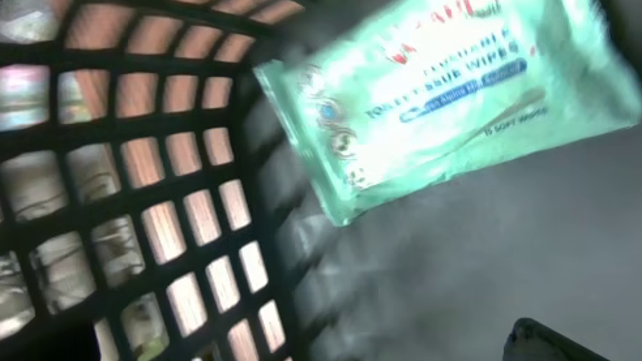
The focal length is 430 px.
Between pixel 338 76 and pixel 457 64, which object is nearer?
pixel 457 64

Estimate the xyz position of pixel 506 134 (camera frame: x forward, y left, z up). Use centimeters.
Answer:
(16.7, -7.1, 1.7)

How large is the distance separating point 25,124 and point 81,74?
0.03m

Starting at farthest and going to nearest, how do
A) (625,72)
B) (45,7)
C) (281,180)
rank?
(281,180), (625,72), (45,7)

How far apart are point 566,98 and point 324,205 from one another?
0.368ft

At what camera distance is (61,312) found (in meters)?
0.15

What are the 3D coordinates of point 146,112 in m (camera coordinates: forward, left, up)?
(0.181, 0.076, 0.030)

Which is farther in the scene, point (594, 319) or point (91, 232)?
point (594, 319)

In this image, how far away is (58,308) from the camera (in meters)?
0.14

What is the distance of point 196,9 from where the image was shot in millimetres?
162

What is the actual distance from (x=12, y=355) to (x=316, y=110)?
15.0cm

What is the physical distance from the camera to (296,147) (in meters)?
0.21

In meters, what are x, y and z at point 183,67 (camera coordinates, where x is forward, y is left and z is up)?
(0.190, 0.062, 0.051)

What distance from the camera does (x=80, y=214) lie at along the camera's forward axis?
156 millimetres

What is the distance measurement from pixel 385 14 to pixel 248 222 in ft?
0.41

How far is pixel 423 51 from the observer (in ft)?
0.56

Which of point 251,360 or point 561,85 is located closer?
point 561,85

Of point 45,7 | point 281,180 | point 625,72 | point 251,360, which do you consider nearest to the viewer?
point 45,7

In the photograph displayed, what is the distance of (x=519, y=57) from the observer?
157mm

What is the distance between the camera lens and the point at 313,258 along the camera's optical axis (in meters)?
0.24

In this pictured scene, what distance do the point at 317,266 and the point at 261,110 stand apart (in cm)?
9.2

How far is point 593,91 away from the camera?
0.503ft

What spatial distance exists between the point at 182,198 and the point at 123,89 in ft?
0.18
